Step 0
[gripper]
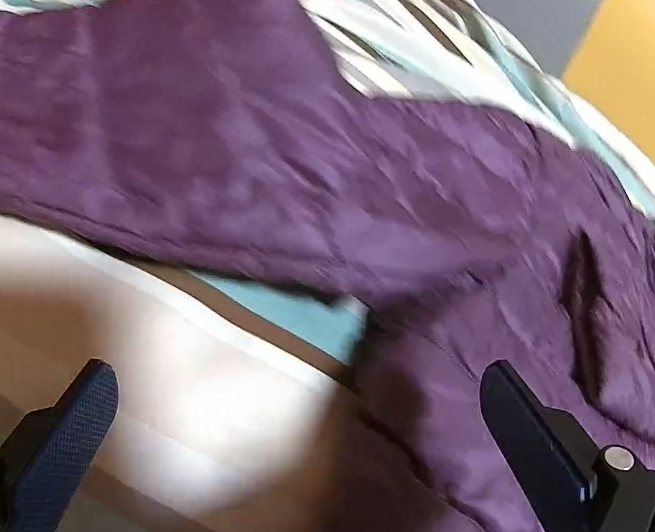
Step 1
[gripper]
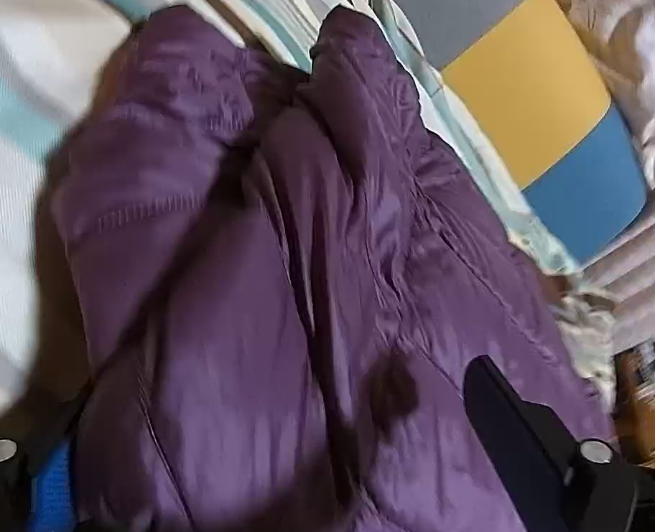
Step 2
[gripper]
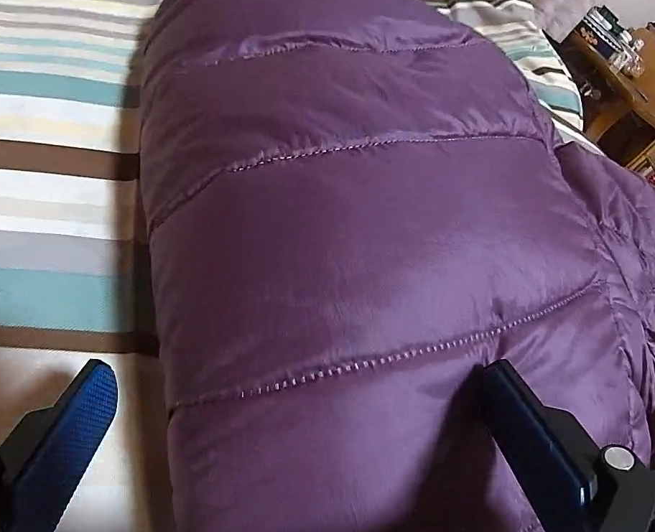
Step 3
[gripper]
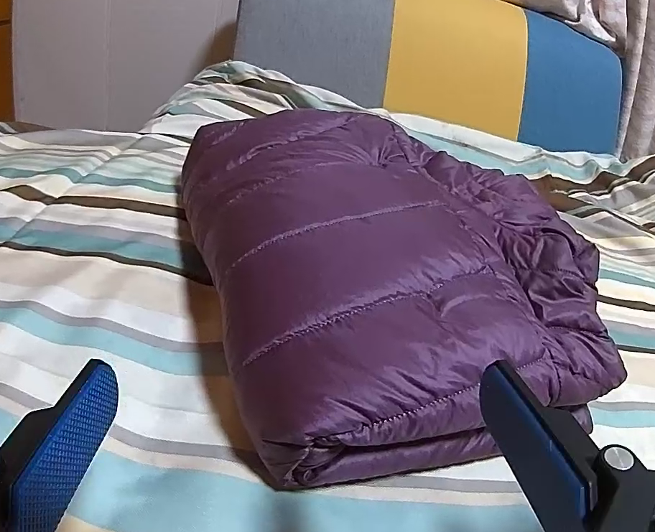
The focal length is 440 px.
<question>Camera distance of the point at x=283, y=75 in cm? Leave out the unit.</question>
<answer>95.9</answer>
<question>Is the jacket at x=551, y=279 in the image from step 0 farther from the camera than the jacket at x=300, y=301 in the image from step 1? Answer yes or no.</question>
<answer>Yes.</answer>
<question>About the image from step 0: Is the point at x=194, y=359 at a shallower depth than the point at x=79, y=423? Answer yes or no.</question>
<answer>No.</answer>
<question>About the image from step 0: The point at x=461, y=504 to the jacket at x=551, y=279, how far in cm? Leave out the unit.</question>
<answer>14.3</answer>
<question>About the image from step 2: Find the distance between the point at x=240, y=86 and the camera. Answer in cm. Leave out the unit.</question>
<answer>14.5</answer>
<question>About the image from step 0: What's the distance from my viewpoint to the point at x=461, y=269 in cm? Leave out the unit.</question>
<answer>17.3</answer>
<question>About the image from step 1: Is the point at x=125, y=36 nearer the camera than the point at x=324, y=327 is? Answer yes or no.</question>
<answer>No.</answer>
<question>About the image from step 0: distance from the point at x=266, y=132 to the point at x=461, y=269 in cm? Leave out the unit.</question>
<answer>9.3</answer>
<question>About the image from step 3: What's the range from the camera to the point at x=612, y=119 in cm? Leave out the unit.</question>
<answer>109.0</answer>
